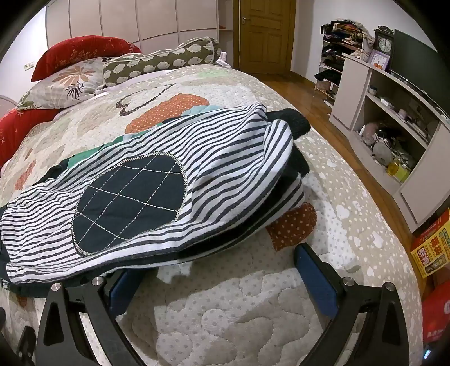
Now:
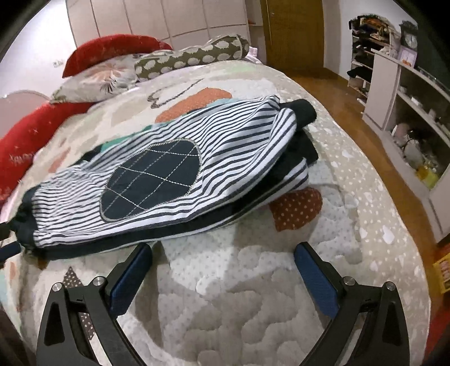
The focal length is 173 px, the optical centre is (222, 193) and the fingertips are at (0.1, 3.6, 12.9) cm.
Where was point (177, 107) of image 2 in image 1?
[148, 115]
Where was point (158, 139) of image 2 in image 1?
[132, 152]
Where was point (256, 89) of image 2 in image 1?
[233, 96]
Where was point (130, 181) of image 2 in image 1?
[104, 205]
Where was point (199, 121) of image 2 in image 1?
[179, 132]
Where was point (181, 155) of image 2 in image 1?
[161, 172]
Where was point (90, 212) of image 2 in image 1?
[62, 243]
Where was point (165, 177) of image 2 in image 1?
[145, 200]
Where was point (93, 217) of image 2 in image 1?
[66, 249]
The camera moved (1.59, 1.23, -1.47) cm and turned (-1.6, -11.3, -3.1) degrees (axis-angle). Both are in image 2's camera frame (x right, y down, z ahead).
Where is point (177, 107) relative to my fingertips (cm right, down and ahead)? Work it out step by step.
Match in image 1: (148, 115)
Lens distortion: too large to triangulate
Depth by eye ≈ 24.1 cm
Right of the camera ≈ -7.1 cm
Down from the camera ≈ -13.5 cm
From the fingertips = (right, down, depth) − fingertips = (-7.1, -13.5, 24.1) − (0.1, 3.6, 12.9) = (-7.2, -17.1, 11.2) cm
Is that point where the fingertips would close? no
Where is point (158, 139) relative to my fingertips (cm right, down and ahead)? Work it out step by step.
Match in image 1: (132, 152)
Lens distortion: too large to triangulate
Depth by eye ≈ 17.3 cm
Right of the camera ≈ -6.9 cm
Down from the camera ≈ -6.0 cm
From the fingertips = (right, down, depth) − fingertips = (-6.9, -6.0, 17.3) − (0.1, 3.6, 12.9) = (-7.0, -9.6, 4.4) cm
Is that point where the fingertips would close? no
